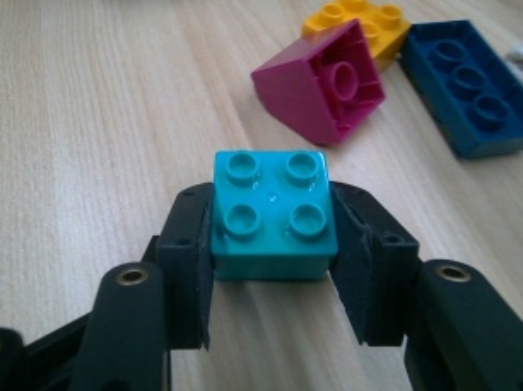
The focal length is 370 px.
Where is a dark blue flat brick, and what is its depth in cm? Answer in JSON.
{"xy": [477, 89], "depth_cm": 13.9}
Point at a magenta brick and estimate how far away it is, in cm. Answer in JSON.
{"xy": [323, 81], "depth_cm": 12.6}
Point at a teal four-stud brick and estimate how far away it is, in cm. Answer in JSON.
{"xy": [272, 214], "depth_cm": 8.4}
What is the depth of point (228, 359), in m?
0.098
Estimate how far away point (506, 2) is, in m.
0.193
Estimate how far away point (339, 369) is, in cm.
9.8
